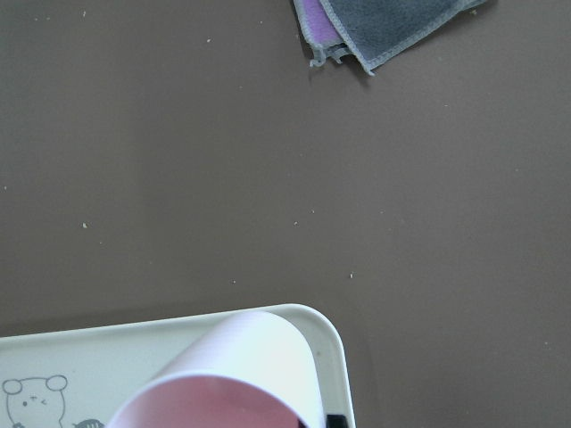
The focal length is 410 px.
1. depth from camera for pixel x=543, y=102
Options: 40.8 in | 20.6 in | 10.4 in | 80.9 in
10.4 in
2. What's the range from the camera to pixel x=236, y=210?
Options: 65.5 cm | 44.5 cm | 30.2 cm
30.2 cm
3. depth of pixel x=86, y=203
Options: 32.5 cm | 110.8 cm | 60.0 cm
32.5 cm
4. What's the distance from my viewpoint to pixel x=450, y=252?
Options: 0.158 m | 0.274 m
0.274 m
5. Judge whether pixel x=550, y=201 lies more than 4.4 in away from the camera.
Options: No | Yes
Yes
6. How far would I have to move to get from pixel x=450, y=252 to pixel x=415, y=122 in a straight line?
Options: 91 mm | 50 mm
91 mm
